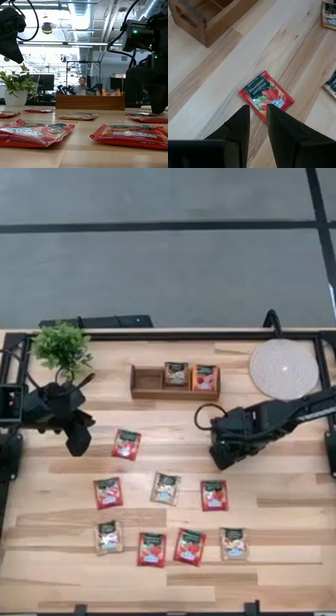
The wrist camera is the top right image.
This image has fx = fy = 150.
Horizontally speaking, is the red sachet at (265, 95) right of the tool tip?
Yes
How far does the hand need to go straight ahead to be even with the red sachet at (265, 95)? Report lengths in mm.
Around 137 mm
